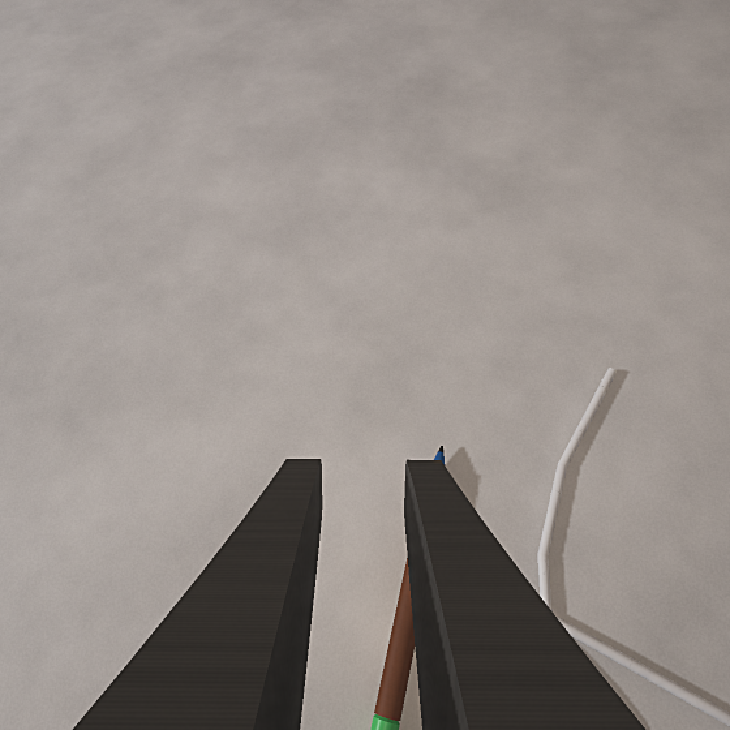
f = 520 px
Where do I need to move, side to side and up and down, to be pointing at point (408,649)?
Just 2 centimeters right and 10 centimeters down.
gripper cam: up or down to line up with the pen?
Down.
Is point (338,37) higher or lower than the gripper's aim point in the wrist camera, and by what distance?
Nudge it 16 centimeters up.
